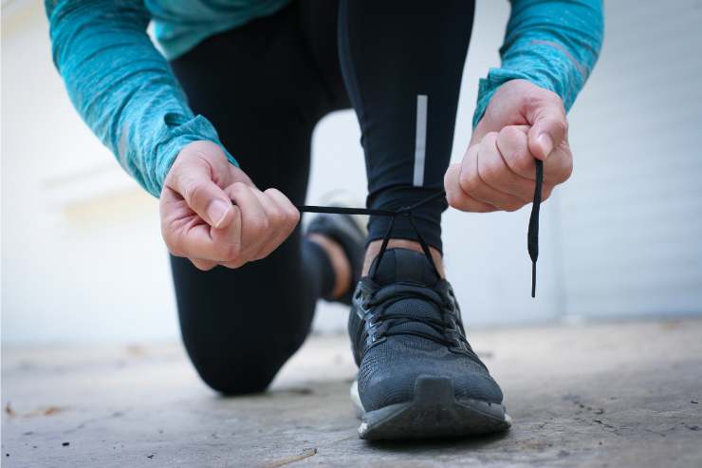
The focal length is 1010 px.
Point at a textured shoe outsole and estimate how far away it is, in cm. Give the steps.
Pixel: (431, 414)
Edge pixels: (359, 416), (507, 414)
Span in pixels = sqrt((507 - 359)^2 + (416 - 414)^2) = 148 px
Real span: about 10.3 cm
Depth = focal length * real span / span in pixels = 1010 * 10.3 / 148 = 70.3 cm
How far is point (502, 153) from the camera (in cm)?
69.0
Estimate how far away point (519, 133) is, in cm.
68.5
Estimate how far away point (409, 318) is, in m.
0.802
